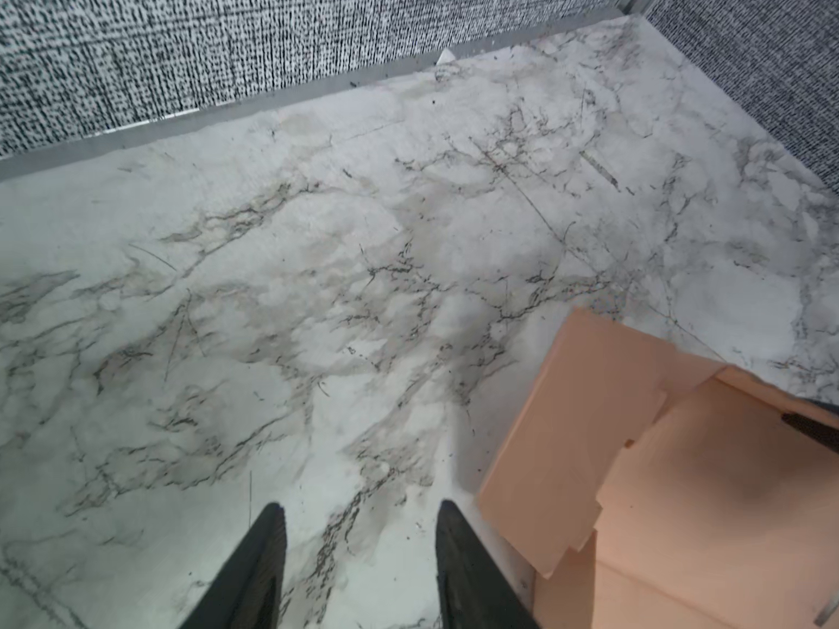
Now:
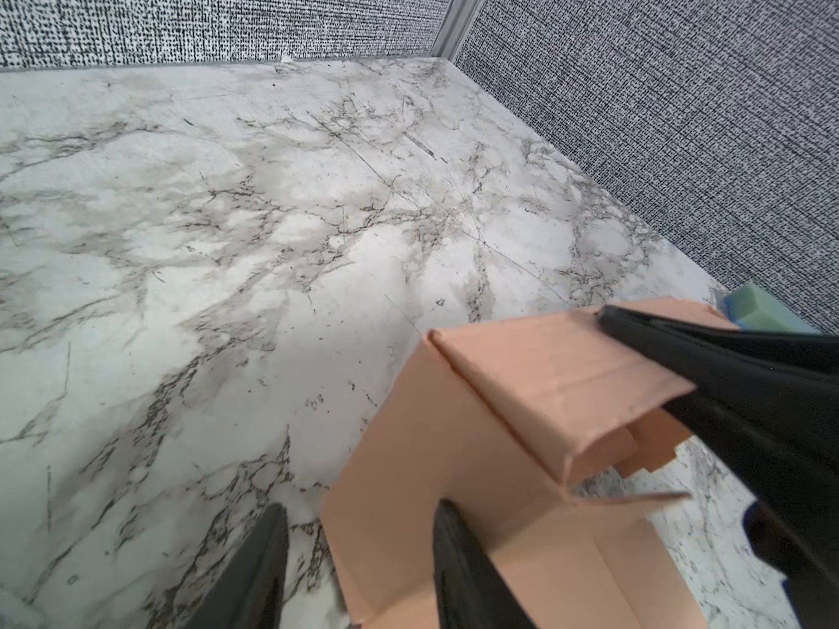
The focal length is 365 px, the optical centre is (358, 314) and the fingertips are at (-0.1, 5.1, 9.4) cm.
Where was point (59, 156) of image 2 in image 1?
[233, 237]
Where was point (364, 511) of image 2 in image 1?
out of view
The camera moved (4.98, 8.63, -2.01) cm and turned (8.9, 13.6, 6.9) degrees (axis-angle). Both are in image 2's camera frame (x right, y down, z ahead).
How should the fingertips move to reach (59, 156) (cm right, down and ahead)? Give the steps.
Match in image 1: (233, 237)
Lens distortion: small
With the camera's turn undone = (233, 237) rotated by (-8.9, -13.6, -6.9) degrees = (123, 312)
Disparity in y = 312 - 156 = 156 px
Pixels from centre = 312 - 314 = -2 px
Depth = (focal length * move down - pixels from centre * move ahead) / disparity = (365 * 8.63 - (-2) * (-2.01)) / 156 = (3149.95 - 4.02) / 156 = 3145.93 / 156 = 20.2 cm
Right of the camera ~ -16.6 cm
Down from the camera ~ -8.2 cm
Offset = (right, down, depth) - fingertips = (-16.6, -8.2, 20.2) - (-0.1, 5.1, 9.4) = (-16.5, -13.3, 10.8) cm
If I closed now, would that point be between the fingertips? no
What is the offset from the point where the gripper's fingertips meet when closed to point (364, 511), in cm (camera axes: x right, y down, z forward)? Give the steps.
Match in image 1: out of view, so can't triangulate
Estimated depth ~ 12.1 cm
Right of the camera ~ 0.2 cm
Down from the camera ~ 6.1 cm
Offset = (right, down, depth) - fingertips = (0.2, 6.1, 12.1) - (-0.1, 5.1, 9.4) = (0.3, 1.0, 2.7) cm
If I closed now, would that point be between the fingertips? no
